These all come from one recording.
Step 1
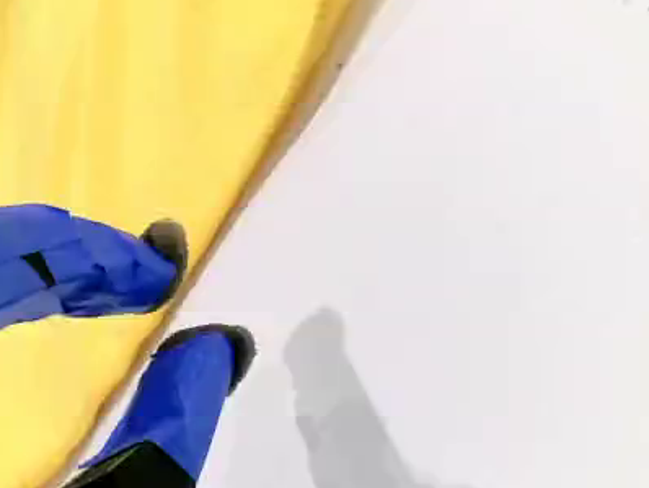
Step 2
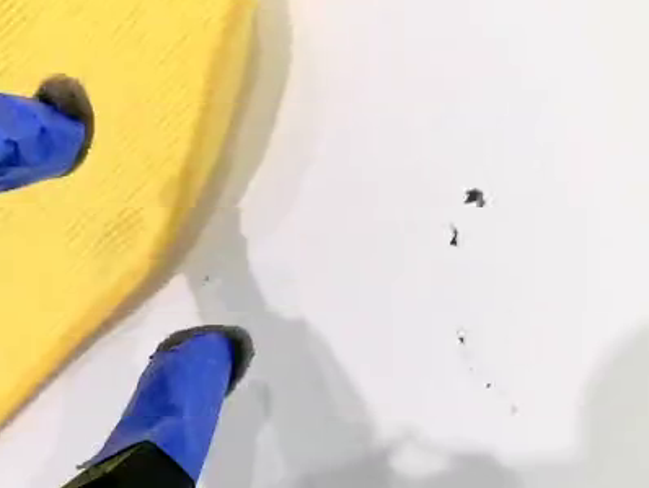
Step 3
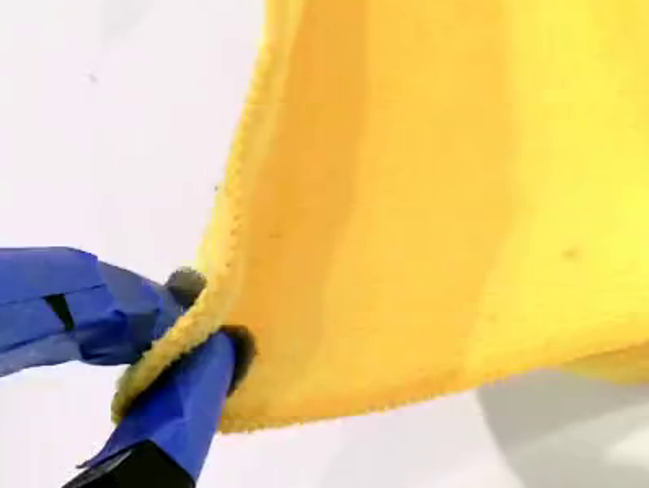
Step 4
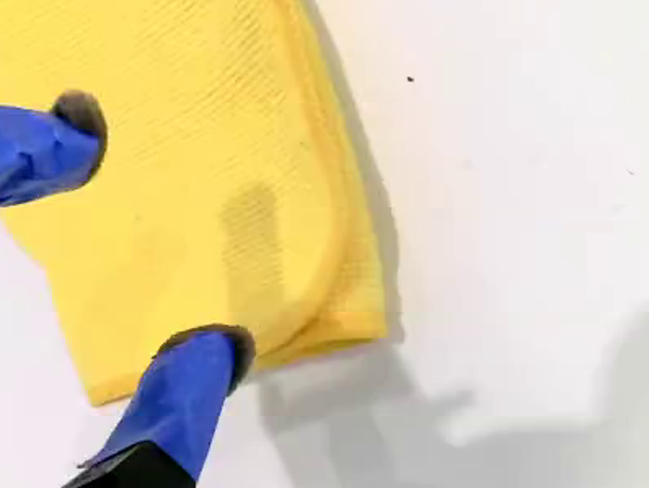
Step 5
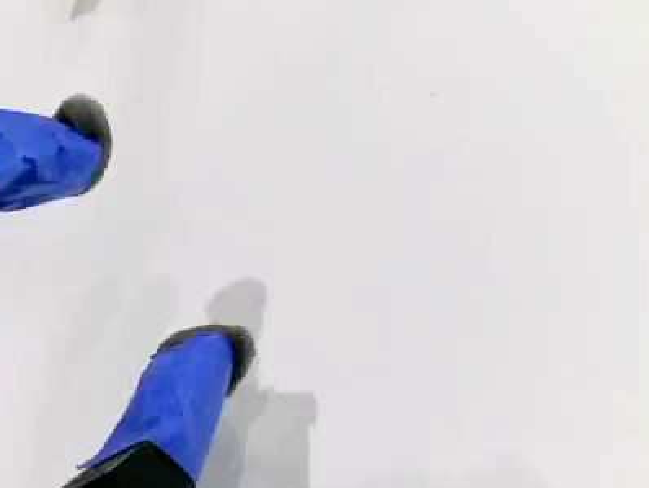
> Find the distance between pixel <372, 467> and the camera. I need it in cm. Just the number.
13.6
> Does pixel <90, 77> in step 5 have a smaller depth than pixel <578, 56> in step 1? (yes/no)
no
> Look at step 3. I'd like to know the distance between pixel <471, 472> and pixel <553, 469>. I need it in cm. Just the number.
2.5
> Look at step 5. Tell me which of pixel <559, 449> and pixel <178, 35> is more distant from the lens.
pixel <178, 35>
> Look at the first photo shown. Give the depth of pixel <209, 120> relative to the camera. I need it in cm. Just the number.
19.4
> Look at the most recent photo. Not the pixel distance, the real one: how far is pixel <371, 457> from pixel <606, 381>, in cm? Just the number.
4.4
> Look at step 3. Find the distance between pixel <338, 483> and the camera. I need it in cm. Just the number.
24.6
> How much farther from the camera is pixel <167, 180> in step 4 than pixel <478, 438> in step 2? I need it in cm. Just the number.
6.5
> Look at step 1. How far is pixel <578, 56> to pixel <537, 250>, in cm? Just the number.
3.2
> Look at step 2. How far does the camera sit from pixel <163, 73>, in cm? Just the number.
15.7
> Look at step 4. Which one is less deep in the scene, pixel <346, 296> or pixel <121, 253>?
pixel <346, 296>
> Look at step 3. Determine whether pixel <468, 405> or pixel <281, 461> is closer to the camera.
pixel <468, 405>
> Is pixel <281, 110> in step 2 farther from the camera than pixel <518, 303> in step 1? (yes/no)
yes
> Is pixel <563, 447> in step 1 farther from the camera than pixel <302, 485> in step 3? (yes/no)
no
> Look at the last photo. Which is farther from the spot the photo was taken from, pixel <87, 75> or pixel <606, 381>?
pixel <87, 75>
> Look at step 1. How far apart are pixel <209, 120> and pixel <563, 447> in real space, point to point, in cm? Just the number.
12.2
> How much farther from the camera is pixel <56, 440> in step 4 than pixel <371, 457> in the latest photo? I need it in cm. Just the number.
7.9
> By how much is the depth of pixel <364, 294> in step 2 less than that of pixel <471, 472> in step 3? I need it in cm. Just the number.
7.8
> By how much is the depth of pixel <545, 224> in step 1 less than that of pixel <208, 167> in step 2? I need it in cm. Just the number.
3.3
